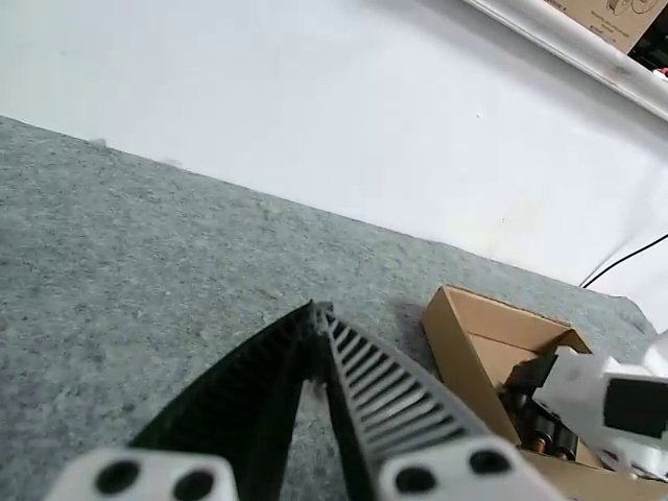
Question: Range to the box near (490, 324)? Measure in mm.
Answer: 430mm

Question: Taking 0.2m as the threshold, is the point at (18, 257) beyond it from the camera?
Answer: Yes

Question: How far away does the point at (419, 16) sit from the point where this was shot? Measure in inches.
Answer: 16.6in

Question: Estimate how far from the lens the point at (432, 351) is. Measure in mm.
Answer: 383mm

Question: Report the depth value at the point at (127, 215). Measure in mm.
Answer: 355mm

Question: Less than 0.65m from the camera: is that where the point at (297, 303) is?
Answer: Yes

